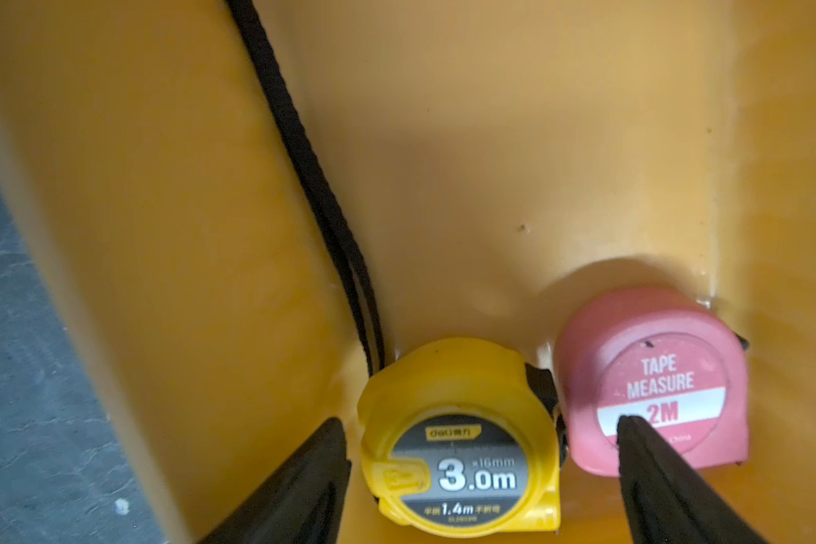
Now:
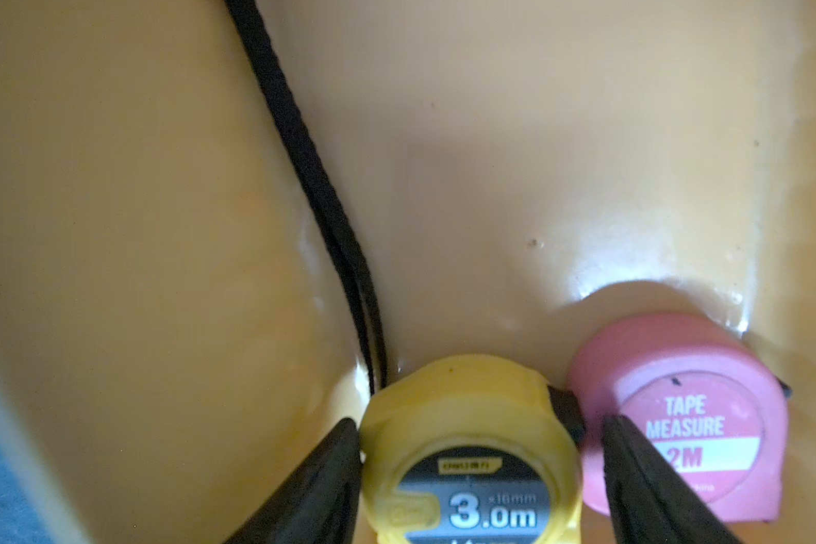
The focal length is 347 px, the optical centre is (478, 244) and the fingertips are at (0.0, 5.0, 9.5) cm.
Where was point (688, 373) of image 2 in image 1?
[659, 336]
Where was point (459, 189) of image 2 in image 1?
[451, 183]
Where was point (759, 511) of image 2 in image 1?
[731, 453]
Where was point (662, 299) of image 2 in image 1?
[636, 273]
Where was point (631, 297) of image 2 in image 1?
[609, 273]
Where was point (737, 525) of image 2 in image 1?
[715, 470]
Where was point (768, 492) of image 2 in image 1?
[737, 435]
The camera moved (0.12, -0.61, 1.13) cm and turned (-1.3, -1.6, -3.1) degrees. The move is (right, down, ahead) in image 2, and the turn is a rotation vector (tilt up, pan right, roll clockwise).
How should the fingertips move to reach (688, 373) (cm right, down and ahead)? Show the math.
Same point in image 1: (659, 336)
Lens distortion: small
With the camera's turn undone = (659, 336) rotated by (1.3, 1.6, 3.1) degrees = (665, 339)
Shift in y = 339 - 373 = -34 px
Pixels from centre = 339 - 244 = 95 px
Depth = (focal length * move down - pixels from centre * move ahead) / shift = (347 * (-0.61) - 95 * 1.13) / (-34) = (-211.67 - 107.35) / (-34) = -319.02 / (-34) = 9.4 cm
Right of the camera ~ 5.7 cm
Down from the camera ~ 3.3 cm
From the fingertips = (right, down, depth) - fingertips = (5.7, 3.3, 9.4) - (0.0, 5.0, 9.5) = (5.7, -1.7, -0.1) cm
Is that point where the fingertips would close? no
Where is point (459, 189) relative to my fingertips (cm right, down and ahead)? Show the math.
Same point in image 1: (451, 183)
Lens distortion: small, but non-square pixels can throw off triangulation
Depth by eye ~ 9.8 cm
Right of the camera = (x - centre x) * depth / focal length = (459 - 478) * 9.8 / 347 = -0.5 cm
Down from the camera = (y - centre y) * depth / focal length = (189 - 244) * 9.8 / 347 = -1.6 cm
From the fingertips = (right, down, depth) - fingertips = (-0.5, -1.6, 9.8) - (0.0, 5.0, 9.5) = (-0.5, -6.6, 0.3) cm
Is that point where the fingertips would close? no
